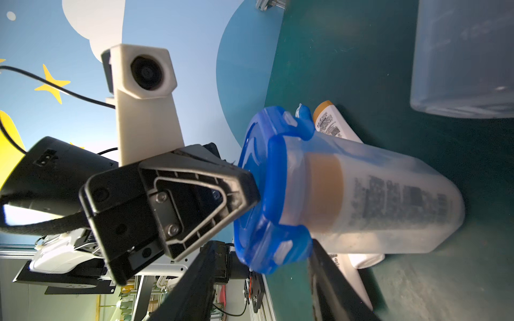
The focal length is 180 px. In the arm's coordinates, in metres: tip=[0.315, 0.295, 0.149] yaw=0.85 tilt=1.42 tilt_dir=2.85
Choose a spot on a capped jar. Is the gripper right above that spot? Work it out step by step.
Capped jar: pixel (361, 241)
Where the gripper would land: (258, 252)
Offset right in the picture ≈ 0.011 m
Offset up in the picture ≈ 0.008 m
Picture right, in the arm's axes = (cos(yaw), sin(yaw)) = (cos(0.85), sin(0.85)) = (0.660, 0.751)
Picture up, in the arm's axes = (-sin(yaw), cos(yaw)) = (-0.751, 0.660)
Move = offset right * picture right + offset up * picture up = 0.011 * (0.660, 0.751) + 0.008 * (-0.751, 0.660) = (0.001, 0.014) m
New position = tip + move = (0.315, 0.295) + (0.001, 0.014) = (0.316, 0.309) m
Distance to move = sqrt(0.001^2 + 0.014^2) = 0.014 m
Lined up (within 0.02 m)? 0.014 < 0.02, so yes
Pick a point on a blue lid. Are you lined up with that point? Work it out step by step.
Blue lid: pixel (278, 172)
Where the gripper would land: (258, 252)
Offset right in the picture ≈ 0.037 m
Offset up in the picture ≈ 0.025 m
Picture right, in the arm's axes = (cos(yaw), sin(yaw)) = (cos(0.85), sin(0.85)) = (0.660, 0.751)
Picture up, in the arm's axes = (-sin(yaw), cos(yaw)) = (-0.751, 0.660)
Move = offset right * picture right + offset up * picture up = 0.037 * (0.660, 0.751) + 0.025 * (-0.751, 0.660) = (0.006, 0.044) m
New position = tip + move = (0.315, 0.295) + (0.006, 0.044) = (0.321, 0.339) m
Distance to move = sqrt(0.006^2 + 0.044^2) = 0.044 m
Lined up (within 0.02 m)? 0.044 >= 0.02, so no
